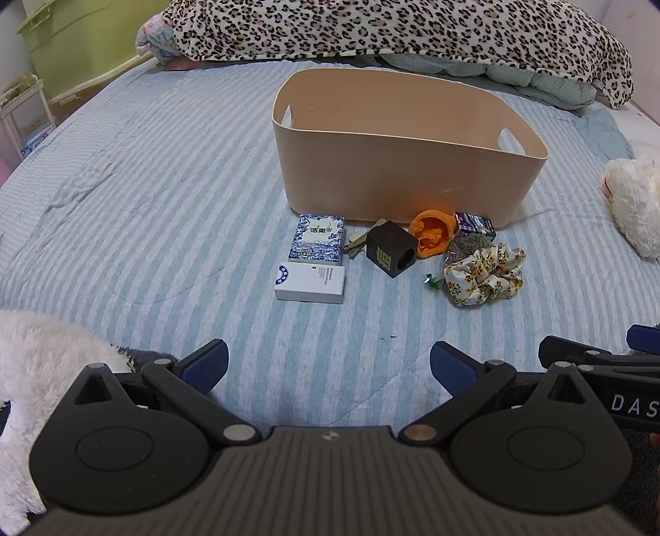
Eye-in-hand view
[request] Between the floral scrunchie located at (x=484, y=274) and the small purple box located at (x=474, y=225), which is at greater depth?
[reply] The small purple box, I'd say.
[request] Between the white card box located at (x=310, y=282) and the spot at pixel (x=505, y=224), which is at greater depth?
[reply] The spot at pixel (x=505, y=224), I'd say.
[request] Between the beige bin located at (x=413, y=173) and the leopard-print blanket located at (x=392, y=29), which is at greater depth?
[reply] The leopard-print blanket, I'd say.
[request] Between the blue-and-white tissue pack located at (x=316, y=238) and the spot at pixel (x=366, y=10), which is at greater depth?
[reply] The spot at pixel (x=366, y=10), I'd say.
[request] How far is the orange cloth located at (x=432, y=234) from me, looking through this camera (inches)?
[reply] 11.9 in from the camera.
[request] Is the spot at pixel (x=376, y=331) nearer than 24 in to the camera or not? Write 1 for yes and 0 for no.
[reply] 1
